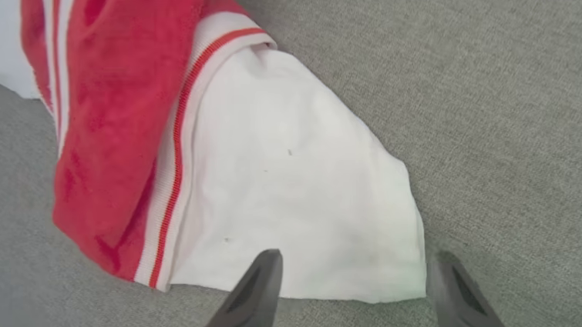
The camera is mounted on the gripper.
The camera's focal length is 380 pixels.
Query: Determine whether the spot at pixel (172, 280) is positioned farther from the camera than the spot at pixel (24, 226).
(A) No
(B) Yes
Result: A
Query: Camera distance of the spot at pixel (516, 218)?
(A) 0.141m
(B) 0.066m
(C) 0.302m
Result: A
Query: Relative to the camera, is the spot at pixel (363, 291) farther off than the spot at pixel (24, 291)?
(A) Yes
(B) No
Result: B
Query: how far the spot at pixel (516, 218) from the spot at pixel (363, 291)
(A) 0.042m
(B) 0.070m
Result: B
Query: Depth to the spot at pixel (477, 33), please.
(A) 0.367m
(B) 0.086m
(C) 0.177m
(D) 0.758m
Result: C
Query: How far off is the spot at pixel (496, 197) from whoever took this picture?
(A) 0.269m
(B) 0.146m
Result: B
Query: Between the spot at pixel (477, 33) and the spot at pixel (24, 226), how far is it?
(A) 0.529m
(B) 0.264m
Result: B
